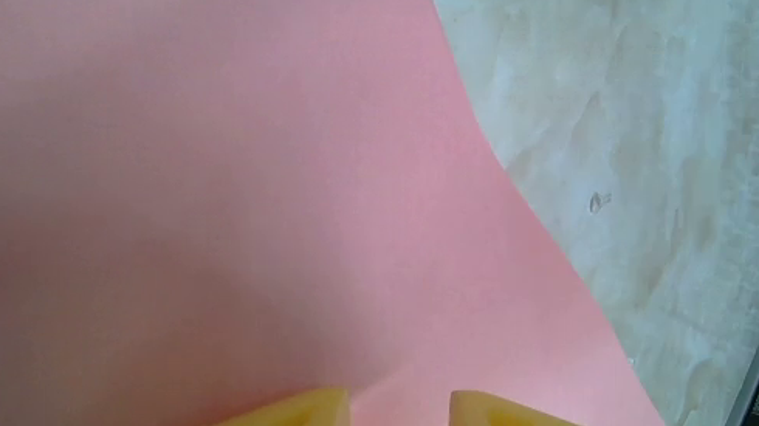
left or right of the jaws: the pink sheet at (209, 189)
Left

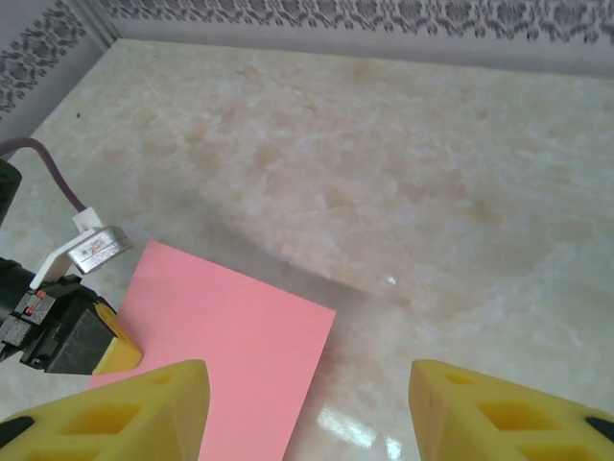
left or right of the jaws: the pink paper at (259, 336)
Left

